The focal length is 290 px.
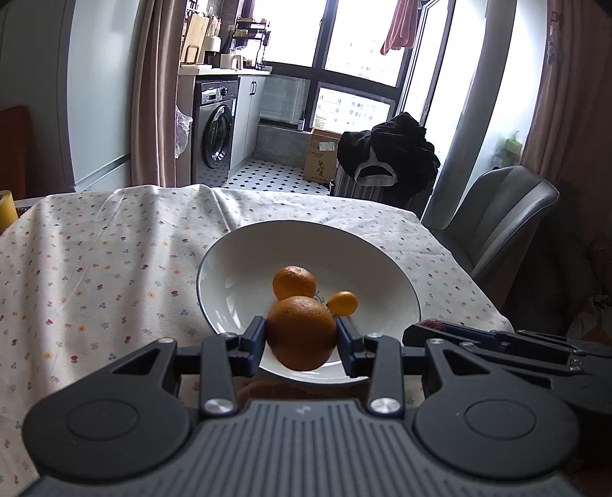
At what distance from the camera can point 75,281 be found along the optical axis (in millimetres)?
229

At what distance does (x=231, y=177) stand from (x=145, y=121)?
1.313 meters

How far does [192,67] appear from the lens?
45.41 inches

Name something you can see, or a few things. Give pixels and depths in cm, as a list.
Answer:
- white bowl (236, 260): 27.7 cm
- draped radiator (386, 164): 108.9 cm
- large orange (300, 332): 13.1 cm
- small kumquat (343, 302): 25.9 cm
- mandarin (293, 283): 25.0 cm
- tablecloth (95, 267): 25.2 cm

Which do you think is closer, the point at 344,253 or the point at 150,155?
the point at 344,253

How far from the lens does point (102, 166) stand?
2.617ft

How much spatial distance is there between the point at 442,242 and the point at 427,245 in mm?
772

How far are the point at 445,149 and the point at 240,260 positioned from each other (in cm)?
148.4

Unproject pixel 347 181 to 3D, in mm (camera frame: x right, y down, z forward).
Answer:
(200, -325, 1218)

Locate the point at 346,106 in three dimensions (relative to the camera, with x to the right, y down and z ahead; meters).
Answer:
(0.432, -1.434, 2.464)

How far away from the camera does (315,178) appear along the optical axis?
7.906 ft

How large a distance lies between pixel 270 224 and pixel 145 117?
3.160 ft

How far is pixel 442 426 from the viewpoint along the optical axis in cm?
4.8

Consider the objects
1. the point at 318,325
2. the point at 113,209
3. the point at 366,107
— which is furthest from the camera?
the point at 366,107

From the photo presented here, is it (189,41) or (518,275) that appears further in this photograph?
(189,41)

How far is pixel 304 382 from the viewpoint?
0.170m

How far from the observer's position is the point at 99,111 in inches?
26.74

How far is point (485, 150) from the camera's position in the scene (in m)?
1.000
